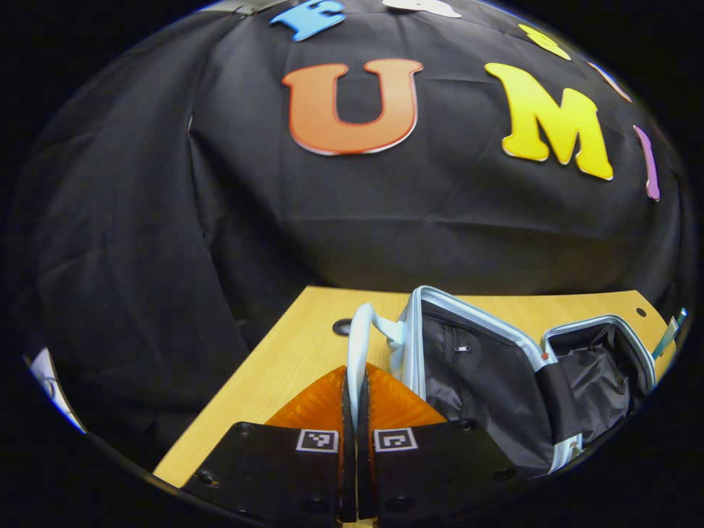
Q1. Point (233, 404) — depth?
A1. Approx. 21.9 cm.

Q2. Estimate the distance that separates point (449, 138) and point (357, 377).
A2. Approx. 42.3 cm.

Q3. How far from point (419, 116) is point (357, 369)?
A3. Approx. 43.6 cm.

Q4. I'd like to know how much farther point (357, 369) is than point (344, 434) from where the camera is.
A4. Approx. 4.7 cm.

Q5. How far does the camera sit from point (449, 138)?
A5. Approx. 32.9 cm.

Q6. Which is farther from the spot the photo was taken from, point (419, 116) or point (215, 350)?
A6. Point (215, 350).

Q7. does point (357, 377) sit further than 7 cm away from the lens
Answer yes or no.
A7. Yes.

